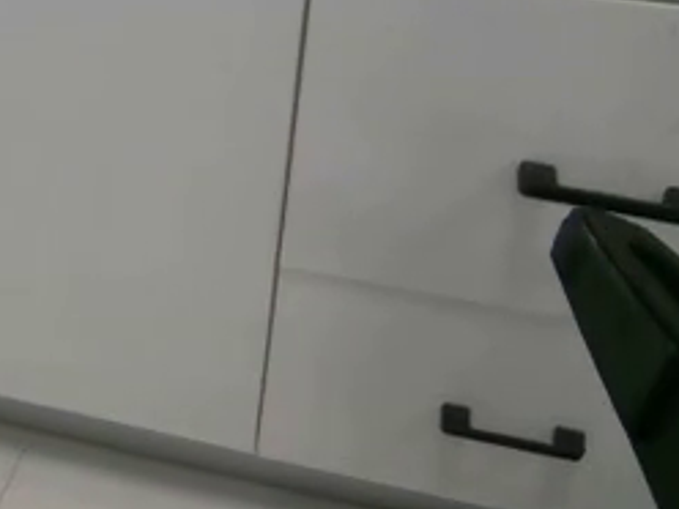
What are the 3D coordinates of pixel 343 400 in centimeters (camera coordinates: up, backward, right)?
(-11.4, -70.7, 0.1)

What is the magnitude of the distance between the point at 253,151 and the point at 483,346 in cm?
21.5

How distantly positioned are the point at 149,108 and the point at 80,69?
50 millimetres

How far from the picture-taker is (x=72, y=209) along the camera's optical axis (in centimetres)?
62.7

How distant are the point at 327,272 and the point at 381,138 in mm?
111

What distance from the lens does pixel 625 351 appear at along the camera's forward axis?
0.12 m

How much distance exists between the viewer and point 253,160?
0.59 metres

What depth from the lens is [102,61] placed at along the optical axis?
55.5 centimetres

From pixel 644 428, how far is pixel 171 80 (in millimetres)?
481

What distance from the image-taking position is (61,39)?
0.55 metres

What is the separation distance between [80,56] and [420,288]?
27.3 centimetres

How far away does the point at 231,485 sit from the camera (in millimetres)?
827

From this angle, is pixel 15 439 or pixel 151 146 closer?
pixel 151 146

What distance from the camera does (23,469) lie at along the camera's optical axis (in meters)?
0.80

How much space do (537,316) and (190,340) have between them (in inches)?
9.90

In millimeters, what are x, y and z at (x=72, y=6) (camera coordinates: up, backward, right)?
(151, -535, -162)

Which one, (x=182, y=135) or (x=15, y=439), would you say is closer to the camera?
(x=182, y=135)

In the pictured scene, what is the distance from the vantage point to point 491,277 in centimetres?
61.9

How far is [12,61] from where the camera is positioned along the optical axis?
561mm

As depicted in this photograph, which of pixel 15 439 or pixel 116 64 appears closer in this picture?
pixel 116 64

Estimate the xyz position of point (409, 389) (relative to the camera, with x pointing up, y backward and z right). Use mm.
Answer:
(-102, -692, 49)
